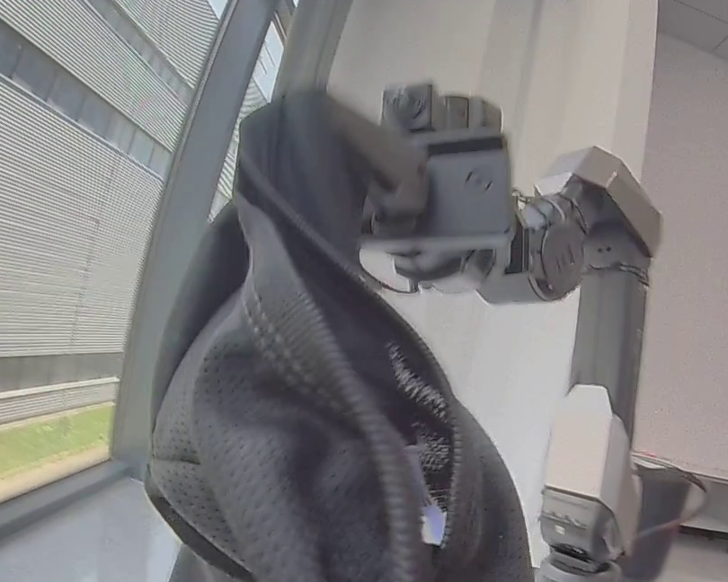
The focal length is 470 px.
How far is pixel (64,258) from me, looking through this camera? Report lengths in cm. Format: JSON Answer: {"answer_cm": 102.8}
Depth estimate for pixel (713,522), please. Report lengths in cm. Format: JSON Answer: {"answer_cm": 216.0}
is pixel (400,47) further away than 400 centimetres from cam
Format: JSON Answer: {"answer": false}
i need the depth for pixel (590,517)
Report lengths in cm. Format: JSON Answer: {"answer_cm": 35.4}
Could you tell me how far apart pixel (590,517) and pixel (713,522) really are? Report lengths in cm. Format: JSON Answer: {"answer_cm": 285.0}
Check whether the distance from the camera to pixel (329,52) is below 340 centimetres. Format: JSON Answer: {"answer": true}
